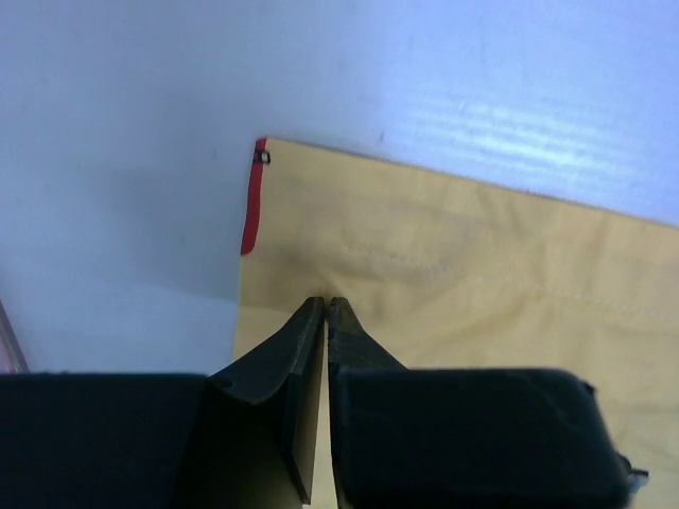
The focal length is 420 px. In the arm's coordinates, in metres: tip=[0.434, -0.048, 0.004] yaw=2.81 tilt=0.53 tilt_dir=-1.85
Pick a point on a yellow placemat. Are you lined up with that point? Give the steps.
Yellow placemat: pixel (477, 255)
Spot straight below the gripper: (326, 305)
Gap right in the picture ~ 0.051 m
Gap up in the picture ~ 0.021 m
Picture right, in the arm's axes = (cos(yaw), sin(yaw)) = (cos(2.81), sin(2.81)) = (-0.946, 0.326)
Picture up, in the arm's axes = (-sin(yaw), cos(yaw)) = (-0.326, -0.946)
Move = gap right * picture right + gap up * picture up = 0.051 * (-0.946, 0.326) + 0.021 * (-0.326, -0.946) = (-0.055, -0.003) m
Target = tip + move = (0.434, -0.048) + (-0.055, -0.003) = (0.379, -0.051) m
Distance to move = sqrt((-0.055)**2 + (-0.003)**2) = 0.055 m
Lined up (within 0.02 m)? 0.055 >= 0.02, so no
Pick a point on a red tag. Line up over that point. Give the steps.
Red tag: pixel (250, 207)
Spot straight below the gripper: (326, 305)
Gap right in the picture ~ -0.024 m
Gap up in the picture ~ 0.036 m
Picture right, in the arm's axes = (cos(yaw), sin(yaw)) = (cos(2.81), sin(2.81)) = (-0.946, 0.326)
Picture up, in the arm's axes = (-sin(yaw), cos(yaw)) = (-0.326, -0.946)
Move = gap right * picture right + gap up * picture up = -0.024 * (-0.946, 0.326) + 0.036 * (-0.326, -0.946) = (0.011, -0.042) m
Target = tip + move = (0.434, -0.048) + (0.011, -0.042) = (0.445, -0.090) m
Distance to move = sqrt(0.011**2 + (-0.042)**2) = 0.043 m
Lined up before the move (within 0.02 m)? 0.043 >= 0.02, so no
